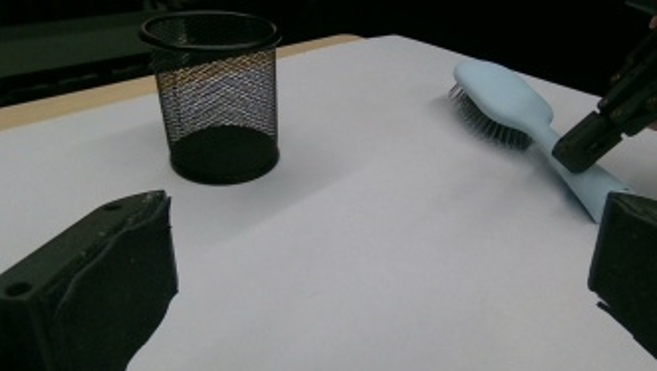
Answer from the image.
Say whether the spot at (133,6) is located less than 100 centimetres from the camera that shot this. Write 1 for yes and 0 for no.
0
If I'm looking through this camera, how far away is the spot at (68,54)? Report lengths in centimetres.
153.0 centimetres
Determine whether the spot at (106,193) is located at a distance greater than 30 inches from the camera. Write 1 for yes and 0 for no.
0
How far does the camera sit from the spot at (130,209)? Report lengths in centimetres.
8.5 centimetres
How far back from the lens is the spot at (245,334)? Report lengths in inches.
8.2 inches
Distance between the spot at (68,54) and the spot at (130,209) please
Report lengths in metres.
1.730 metres
